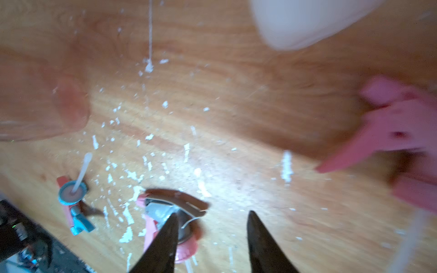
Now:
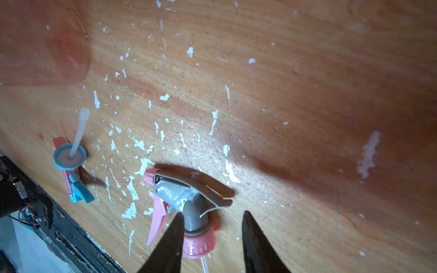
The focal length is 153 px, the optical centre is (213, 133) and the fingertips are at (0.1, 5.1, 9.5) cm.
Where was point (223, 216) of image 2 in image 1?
[202, 225]
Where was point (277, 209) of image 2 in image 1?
[239, 213]
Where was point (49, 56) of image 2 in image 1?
[56, 112]
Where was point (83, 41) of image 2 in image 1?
[84, 98]
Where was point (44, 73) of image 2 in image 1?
[51, 127]
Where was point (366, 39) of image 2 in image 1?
[269, 95]
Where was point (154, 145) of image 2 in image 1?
[144, 174]
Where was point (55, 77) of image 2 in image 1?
[60, 128]
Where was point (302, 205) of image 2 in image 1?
[255, 207]
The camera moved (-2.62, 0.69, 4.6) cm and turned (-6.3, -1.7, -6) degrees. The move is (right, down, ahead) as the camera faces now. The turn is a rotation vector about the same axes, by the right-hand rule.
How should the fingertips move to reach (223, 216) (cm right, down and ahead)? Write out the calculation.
Same point in image 1: (202, 225)
Lens distortion: small
Without the rotation = (202, 225) rotated by (6.3, 1.7, 6) degrees = (199, 202)
Disparity in x = 199 - 223 = -24 px
Pixels from centre = 199 - 213 = -14 px
Depth = (focal length · move right - pixels from centre · move ahead) / disparity = (153 · (-2.62) - (-14) · 4.6) / (-24) = (-400.86 - (-64.4)) / (-24) = -336.46 / (-24) = 14.0 cm
Right of the camera ≈ 0.9 cm
Down from the camera ≈ 7.1 cm
From the fingertips = (right, down, depth) - fingertips = (0.9, 7.1, 14.0) - (0.1, 5.1, 9.5) = (0.8, 2.0, 4.5) cm
If I closed now, would that point be between the fingertips? no
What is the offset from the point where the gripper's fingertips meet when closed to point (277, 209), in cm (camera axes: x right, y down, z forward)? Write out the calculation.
Same point in image 1: (239, 213)
Lens distortion: small
Without the rotation = (239, 213) rotated by (6.3, 1.7, 6) degrees = (235, 195)
Disparity in x = 235 - 277 = -42 px
Pixels from centre = 235 - 213 = 22 px
Depth = (focal length · move right - pixels from centre · move ahead) / disparity = (153 · (-2.62) - 22 · 4.6) / (-42) = (-400.86 - 101.2) / (-42) = -502.06 / (-42) = 12.0 cm
Right of the camera ≈ 5.0 cm
Down from the camera ≈ 5.6 cm
From the fingertips = (right, down, depth) - fingertips = (5.0, 5.6, 12.0) - (0.1, 5.1, 9.5) = (4.9, 0.5, 2.5) cm
If I closed now, would that point be between the fingertips? no
